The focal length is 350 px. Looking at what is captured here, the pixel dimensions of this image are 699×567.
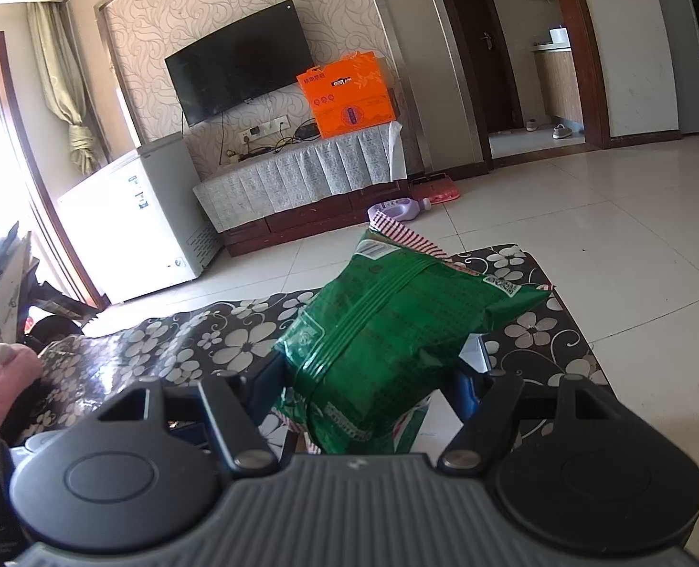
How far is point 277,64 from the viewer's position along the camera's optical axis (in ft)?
5.78

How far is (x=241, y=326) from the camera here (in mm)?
519

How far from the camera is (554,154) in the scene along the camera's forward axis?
2048 millimetres

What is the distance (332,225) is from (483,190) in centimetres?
86.9

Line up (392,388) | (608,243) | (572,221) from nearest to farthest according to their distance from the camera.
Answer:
(392,388)
(608,243)
(572,221)

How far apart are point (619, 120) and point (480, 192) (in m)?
1.34

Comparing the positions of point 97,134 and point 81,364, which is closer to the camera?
point 81,364

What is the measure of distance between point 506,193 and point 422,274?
1.86m

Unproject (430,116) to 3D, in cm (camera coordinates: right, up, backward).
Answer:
(48.0, 99.0, -190.1)

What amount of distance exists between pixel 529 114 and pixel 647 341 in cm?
293.7

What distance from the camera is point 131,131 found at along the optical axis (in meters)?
1.99

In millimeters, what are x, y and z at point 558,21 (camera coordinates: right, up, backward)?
(1986, 2496, -2227)

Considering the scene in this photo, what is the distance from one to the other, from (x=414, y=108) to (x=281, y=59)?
2.757 feet

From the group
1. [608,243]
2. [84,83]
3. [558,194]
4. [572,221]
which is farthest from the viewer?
[84,83]

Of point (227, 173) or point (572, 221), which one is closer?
point (572, 221)

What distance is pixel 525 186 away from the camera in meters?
1.74

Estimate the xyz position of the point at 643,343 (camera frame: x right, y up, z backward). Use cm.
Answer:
(77.2, -16.7, -68.7)

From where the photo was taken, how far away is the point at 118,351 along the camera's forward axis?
574 mm

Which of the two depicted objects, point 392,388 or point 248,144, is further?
point 248,144

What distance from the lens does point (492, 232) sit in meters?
1.41

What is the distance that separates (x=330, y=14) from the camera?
1.64 meters

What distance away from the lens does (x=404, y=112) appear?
1.90 m

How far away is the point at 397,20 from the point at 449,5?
329 mm
